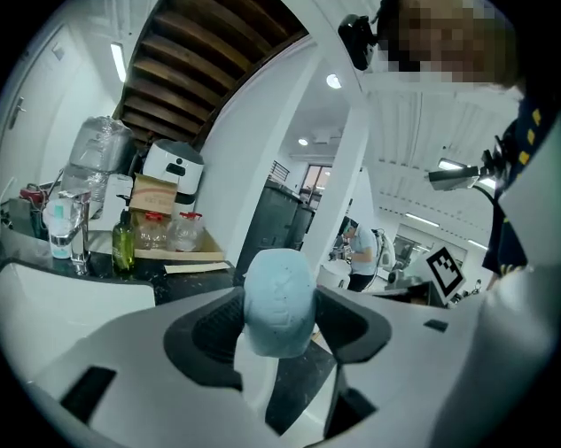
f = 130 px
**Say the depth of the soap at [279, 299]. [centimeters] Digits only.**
9.5

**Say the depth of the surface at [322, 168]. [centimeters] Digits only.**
589.4

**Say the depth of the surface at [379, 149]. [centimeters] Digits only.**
195.5

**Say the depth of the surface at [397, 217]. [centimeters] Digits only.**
445.8

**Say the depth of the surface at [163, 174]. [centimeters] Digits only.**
82.1

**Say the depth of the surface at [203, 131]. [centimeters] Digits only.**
160.0

